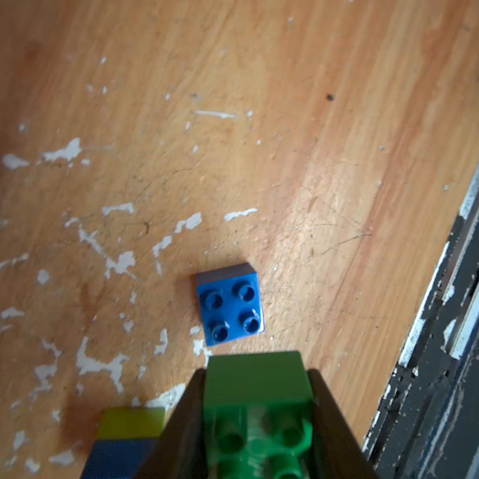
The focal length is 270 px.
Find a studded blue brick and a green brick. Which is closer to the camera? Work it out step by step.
Studded blue brick: pixel (227, 286), depth: about 13.6 cm
Green brick: pixel (257, 398), depth: about 7.4 cm
Comparison: 7.4 < 13.6
Answer: green brick
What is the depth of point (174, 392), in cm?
15.4
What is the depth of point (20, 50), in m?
0.116
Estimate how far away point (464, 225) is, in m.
0.197
